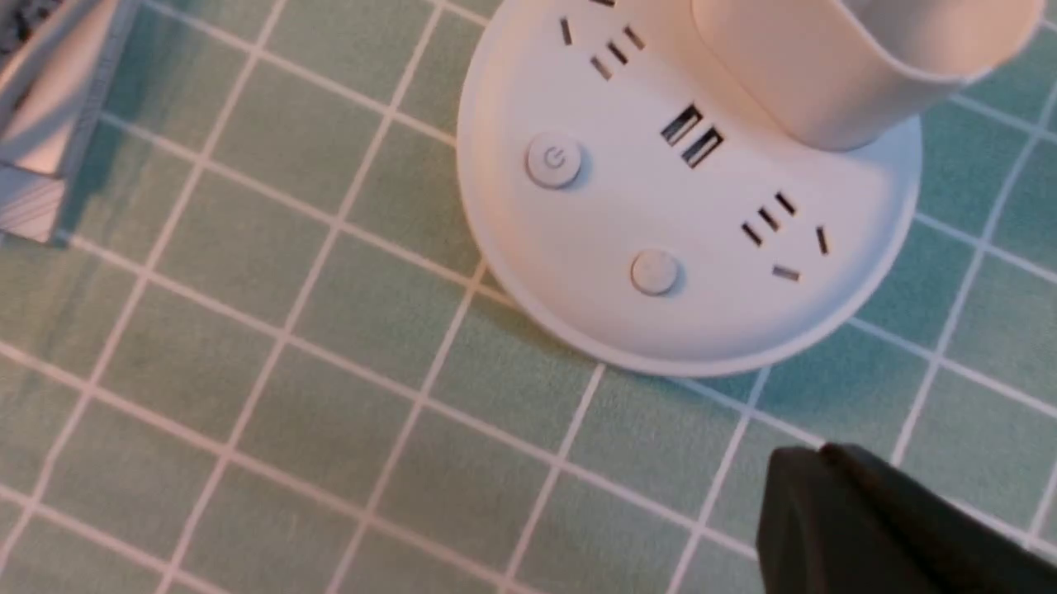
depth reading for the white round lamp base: 20.6 centimetres.
